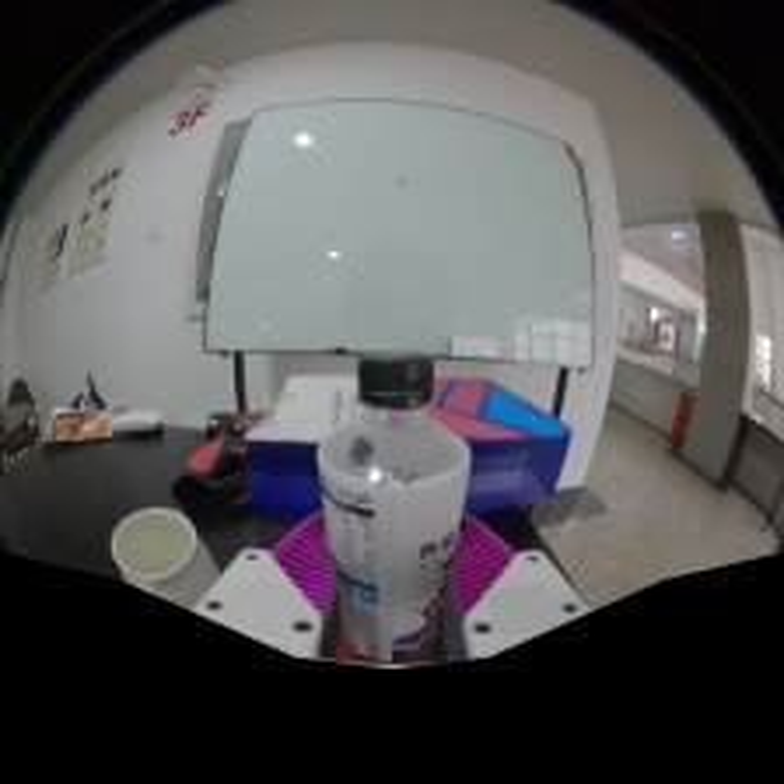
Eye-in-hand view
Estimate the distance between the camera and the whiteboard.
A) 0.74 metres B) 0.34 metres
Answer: A
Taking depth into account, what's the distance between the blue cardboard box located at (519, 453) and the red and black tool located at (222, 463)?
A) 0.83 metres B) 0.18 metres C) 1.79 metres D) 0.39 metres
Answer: D
